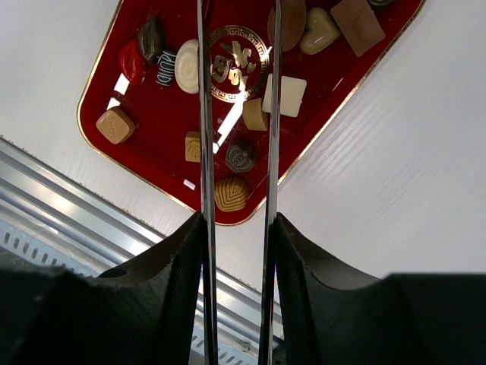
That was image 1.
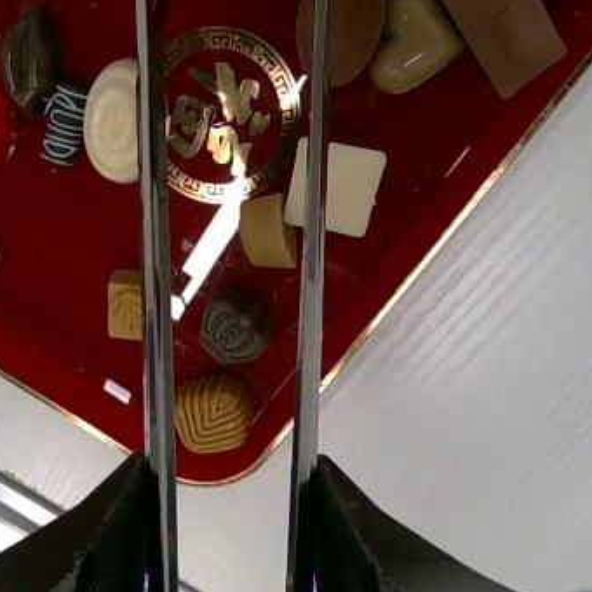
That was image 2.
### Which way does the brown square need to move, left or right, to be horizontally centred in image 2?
Left

